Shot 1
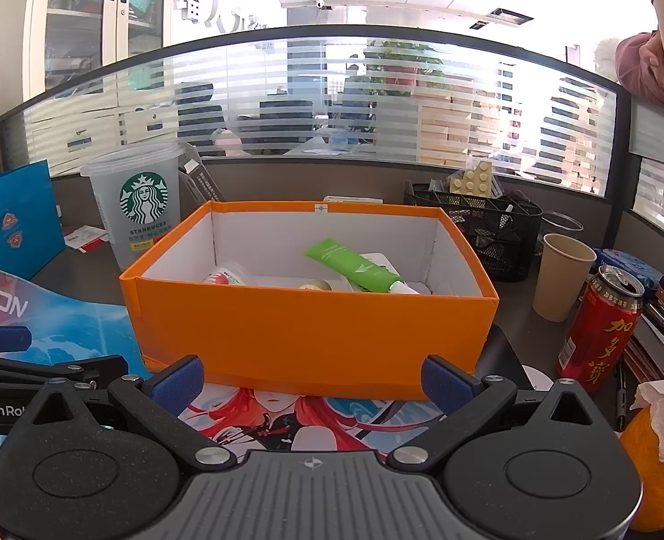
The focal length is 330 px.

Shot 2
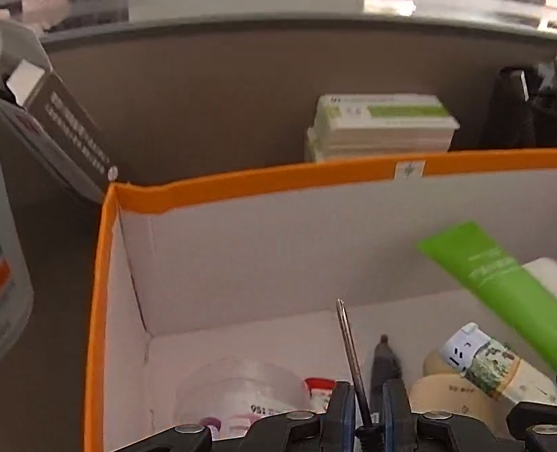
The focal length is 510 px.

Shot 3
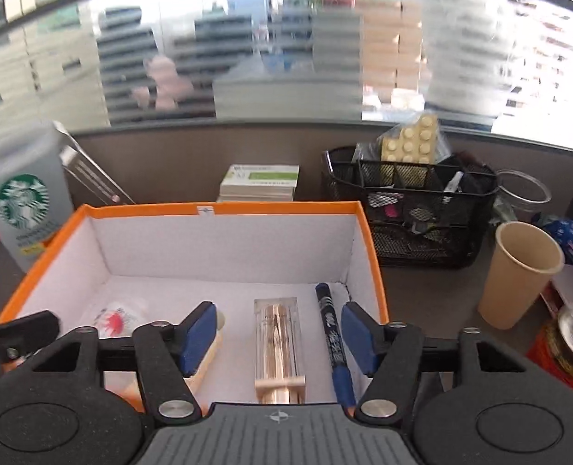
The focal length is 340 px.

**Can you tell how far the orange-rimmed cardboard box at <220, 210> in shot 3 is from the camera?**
Somewhere near 31.9 cm.

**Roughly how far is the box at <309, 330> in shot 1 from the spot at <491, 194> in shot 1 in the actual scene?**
About 40.3 cm apart.

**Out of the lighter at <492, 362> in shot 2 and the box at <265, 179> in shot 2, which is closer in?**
It's the lighter.

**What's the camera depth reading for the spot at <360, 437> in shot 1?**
Roughly 23.3 cm from the viewpoint.

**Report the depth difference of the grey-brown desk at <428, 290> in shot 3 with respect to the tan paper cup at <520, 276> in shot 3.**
It's 10.4 cm deeper.

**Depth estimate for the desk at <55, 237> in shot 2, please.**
Somewhere near 36.2 cm.

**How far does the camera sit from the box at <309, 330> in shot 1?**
Roughly 23.0 cm from the viewpoint.

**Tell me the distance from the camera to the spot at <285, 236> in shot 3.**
That's 33.3 cm.

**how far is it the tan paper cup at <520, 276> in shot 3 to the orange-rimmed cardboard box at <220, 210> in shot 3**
Roughly 28.8 cm in a straight line.

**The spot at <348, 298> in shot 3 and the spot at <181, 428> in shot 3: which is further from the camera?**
It would be the spot at <348, 298> in shot 3.

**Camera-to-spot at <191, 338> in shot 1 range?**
Close to 24.5 cm.

